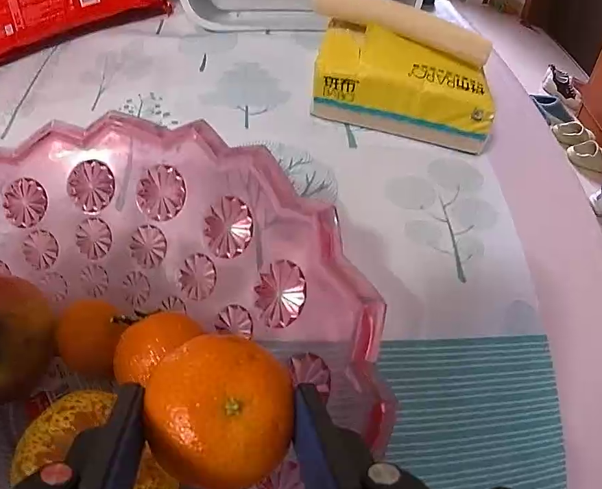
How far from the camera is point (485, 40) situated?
10.08 inches

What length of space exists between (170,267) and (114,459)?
0.460ft

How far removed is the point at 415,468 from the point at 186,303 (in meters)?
0.141

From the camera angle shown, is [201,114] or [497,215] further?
[201,114]

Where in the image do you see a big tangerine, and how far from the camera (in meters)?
(221, 408), 0.097 meters

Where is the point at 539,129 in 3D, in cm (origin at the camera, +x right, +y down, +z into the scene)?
(23.0, -11.1, 34.0)

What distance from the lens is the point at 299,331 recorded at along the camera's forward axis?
167 millimetres

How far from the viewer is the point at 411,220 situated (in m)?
0.262

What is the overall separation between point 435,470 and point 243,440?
12.9 cm

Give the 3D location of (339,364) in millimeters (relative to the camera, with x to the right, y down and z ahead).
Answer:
(15, 43, 148)

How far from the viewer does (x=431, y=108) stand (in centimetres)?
28.0

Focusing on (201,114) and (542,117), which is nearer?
(201,114)

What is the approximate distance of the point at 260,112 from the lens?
0.315 meters

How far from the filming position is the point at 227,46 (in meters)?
0.378

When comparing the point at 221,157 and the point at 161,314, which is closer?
the point at 161,314

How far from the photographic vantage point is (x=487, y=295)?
0.234 metres

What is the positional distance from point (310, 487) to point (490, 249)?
0.213 meters

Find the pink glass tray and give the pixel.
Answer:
(93, 142)

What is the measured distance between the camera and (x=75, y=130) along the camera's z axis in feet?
0.659
